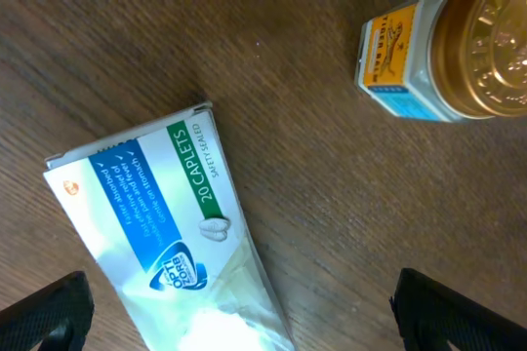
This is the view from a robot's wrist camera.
Drag the jar horizontally toward the nearest side edge of the frame. Which of its sides is at the front, left or right?
=> right
Camera's-eye view: which sideways move, left or right, would carry the gripper clear of the jar?
=> left
